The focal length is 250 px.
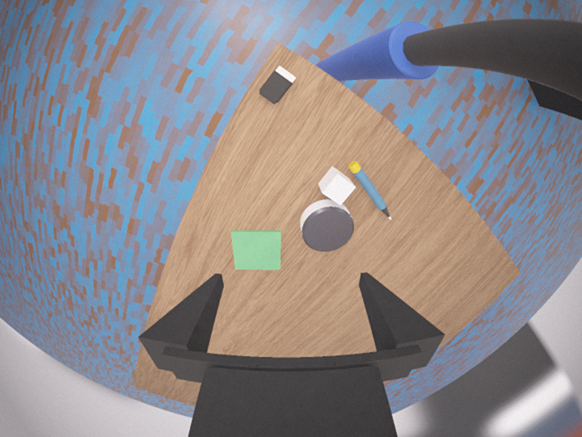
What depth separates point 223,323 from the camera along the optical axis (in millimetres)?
541

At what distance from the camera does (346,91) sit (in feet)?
1.01

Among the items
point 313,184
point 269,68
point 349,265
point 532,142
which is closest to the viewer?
point 269,68

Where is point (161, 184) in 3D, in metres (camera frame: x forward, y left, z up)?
(1.014, 0.594, 0.154)

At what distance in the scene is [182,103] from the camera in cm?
84.9

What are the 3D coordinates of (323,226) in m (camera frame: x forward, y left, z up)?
(0.377, -0.050, -0.012)

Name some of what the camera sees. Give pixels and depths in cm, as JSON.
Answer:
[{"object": "tile", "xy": [256, 249], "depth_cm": 42.8}, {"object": "plug", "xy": [276, 85], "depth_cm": 29.4}, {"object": "cube", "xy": [336, 185], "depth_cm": 34.3}, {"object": "marker", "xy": [369, 187], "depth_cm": 36.9}, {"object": "can", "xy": [326, 225], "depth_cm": 37.6}]

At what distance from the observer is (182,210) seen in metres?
1.09

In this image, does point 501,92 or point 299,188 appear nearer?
point 299,188

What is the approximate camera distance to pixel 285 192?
38.2 centimetres

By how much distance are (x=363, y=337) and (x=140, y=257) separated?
1.23 meters

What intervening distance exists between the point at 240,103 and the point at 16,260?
8.520 ft

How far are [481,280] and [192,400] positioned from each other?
1.26 metres

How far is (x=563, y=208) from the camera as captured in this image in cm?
128.3

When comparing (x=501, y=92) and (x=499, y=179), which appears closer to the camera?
(x=501, y=92)

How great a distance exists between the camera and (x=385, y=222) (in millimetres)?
424

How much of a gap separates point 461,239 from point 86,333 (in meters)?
2.93

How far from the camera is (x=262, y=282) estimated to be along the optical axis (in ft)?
1.56
